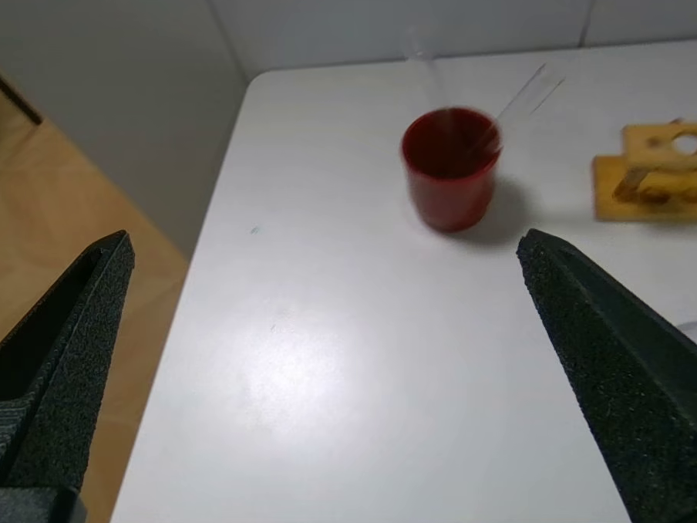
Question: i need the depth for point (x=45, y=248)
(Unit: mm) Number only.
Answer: 1713

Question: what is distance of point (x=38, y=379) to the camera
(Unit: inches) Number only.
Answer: 2.9

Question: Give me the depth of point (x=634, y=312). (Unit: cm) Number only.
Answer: 9.8

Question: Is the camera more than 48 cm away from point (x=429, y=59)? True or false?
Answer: true

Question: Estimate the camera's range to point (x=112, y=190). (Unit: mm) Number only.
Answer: 1793

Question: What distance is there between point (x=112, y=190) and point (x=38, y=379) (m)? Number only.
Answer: 1.937

